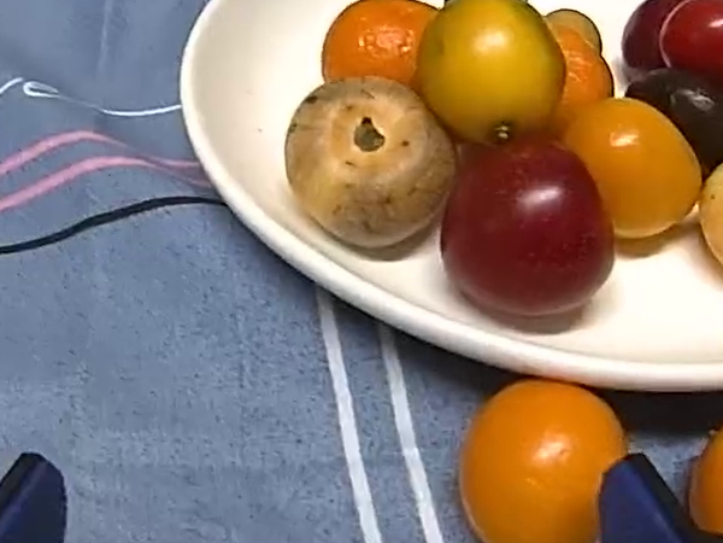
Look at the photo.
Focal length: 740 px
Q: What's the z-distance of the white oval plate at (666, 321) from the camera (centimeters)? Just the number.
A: 17.8
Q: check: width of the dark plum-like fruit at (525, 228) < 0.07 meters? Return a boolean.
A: True
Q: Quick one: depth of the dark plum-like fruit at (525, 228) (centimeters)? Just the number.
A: 15.7
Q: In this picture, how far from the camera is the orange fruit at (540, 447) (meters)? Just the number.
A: 0.133
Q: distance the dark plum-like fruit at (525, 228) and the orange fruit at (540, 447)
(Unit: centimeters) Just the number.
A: 4.9
